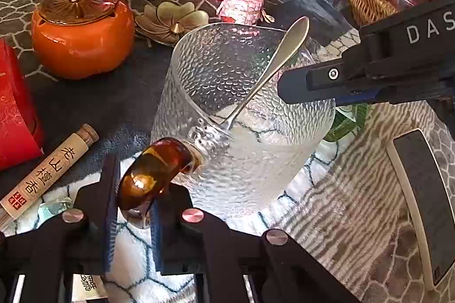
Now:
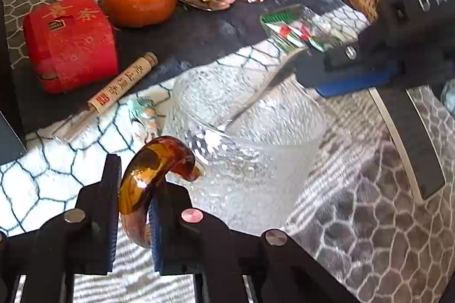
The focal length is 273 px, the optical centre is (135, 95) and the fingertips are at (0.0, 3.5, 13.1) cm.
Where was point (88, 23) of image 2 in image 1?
out of view
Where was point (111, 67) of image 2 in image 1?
[31, 151]
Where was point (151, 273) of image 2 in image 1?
out of view
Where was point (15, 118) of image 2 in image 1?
out of view
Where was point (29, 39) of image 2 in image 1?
out of view
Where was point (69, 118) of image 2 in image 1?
out of view
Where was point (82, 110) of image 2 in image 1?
out of view
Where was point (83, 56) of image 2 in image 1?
out of view
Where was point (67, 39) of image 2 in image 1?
out of view
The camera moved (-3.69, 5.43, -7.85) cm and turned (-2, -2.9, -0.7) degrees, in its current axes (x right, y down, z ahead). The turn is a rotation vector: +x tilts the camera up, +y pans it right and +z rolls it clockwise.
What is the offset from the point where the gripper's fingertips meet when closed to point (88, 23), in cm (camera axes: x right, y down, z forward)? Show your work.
Match in image 1: out of view, so can't triangulate
Depth: about 22.0 cm
Right of the camera: about -4.0 cm
Down from the camera: about -5.9 cm
Offset = (right, down, depth) - fingertips = (-4.0, -5.9, 22.0) - (0.0, 3.5, 13.1) = (-4.0, -9.4, 8.9) cm
Between the fingers? no
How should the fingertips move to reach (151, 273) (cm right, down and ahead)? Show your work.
Match in image 1: out of view, so can't triangulate
Depth: about 15.4 cm
Right of the camera: about 1.1 cm
Down from the camera: about 12.0 cm
Offset = (right, down, depth) - fingertips = (1.1, 12.0, 15.4) - (0.0, 3.5, 13.1) = (1.1, 8.5, 2.3) cm
Between the fingers? no
